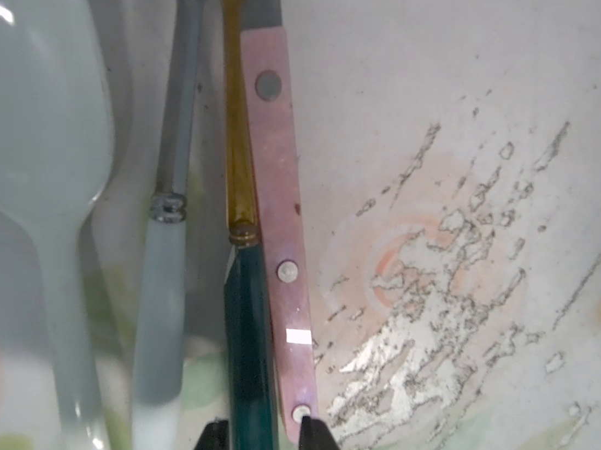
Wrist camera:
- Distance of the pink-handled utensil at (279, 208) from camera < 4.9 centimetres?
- No
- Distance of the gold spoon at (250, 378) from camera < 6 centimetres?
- No
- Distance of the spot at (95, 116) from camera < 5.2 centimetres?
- No
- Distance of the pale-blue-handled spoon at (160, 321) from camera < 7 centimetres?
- No
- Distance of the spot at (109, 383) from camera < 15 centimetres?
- Yes
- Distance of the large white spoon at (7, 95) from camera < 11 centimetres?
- Yes
